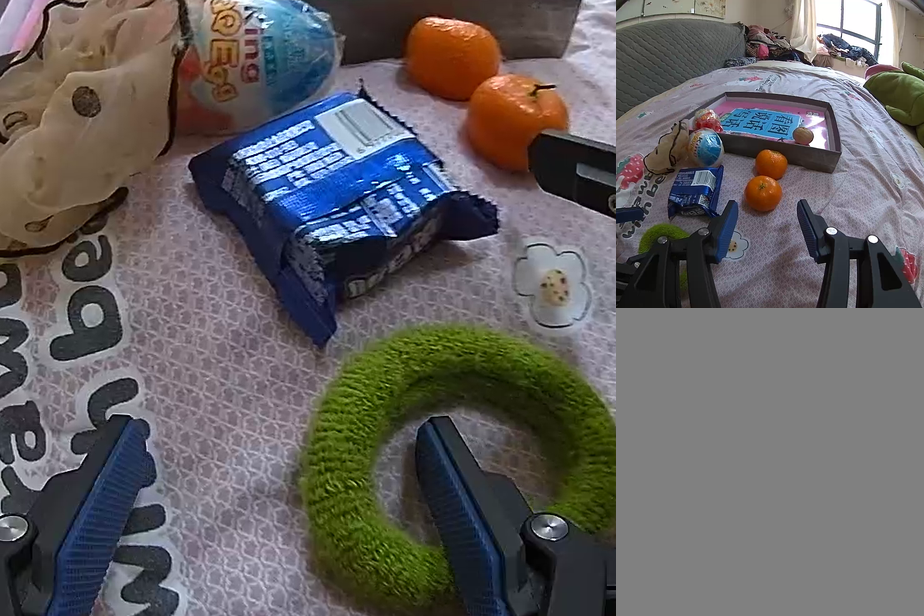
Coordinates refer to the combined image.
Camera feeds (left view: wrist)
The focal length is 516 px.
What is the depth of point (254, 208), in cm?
13.6
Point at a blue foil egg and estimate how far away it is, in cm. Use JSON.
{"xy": [261, 62], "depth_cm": 14.9}
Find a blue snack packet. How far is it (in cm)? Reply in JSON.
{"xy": [335, 195], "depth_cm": 13.1}
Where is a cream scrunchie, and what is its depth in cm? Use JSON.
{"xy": [69, 129], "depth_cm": 11.8}
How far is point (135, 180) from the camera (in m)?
0.164
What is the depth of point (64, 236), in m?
0.145
